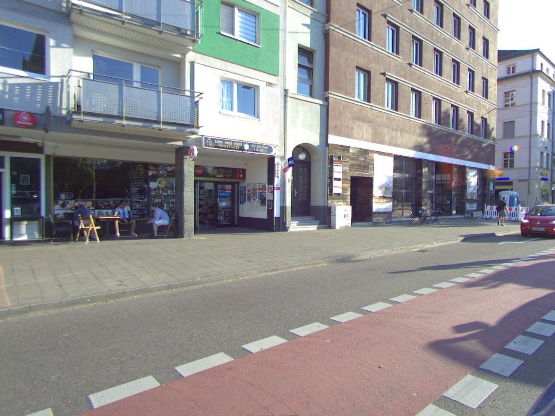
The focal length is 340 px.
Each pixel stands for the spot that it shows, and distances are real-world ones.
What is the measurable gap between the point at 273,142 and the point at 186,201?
4.27m

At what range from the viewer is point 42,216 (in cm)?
1153

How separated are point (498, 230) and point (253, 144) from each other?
12401 millimetres

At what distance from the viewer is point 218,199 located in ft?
53.6

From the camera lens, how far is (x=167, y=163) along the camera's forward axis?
46.6ft

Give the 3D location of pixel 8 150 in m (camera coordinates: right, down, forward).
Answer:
(-8.46, -1.73, 11.20)

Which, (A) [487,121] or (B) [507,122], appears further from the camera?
(B) [507,122]

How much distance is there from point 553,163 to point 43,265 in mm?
49606

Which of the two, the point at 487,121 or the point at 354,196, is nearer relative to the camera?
the point at 354,196

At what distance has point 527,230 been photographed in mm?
15467

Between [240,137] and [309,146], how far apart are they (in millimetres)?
4317

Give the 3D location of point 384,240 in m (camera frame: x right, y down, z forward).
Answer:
(3.83, 1.12, 12.17)

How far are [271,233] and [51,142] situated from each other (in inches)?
321

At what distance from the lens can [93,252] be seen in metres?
9.04

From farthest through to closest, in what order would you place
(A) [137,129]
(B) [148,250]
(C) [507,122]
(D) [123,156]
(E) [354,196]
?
(C) [507,122] → (E) [354,196] → (D) [123,156] → (A) [137,129] → (B) [148,250]

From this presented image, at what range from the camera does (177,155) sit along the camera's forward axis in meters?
12.5

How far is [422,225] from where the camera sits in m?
18.0

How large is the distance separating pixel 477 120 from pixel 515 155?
16.6 m

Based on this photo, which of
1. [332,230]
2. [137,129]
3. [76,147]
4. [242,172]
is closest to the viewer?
[137,129]

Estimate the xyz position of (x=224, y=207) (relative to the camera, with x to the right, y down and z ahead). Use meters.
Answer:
(-2.50, 0.00, 16.58)

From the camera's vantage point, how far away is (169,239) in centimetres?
1160

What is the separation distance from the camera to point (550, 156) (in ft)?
128
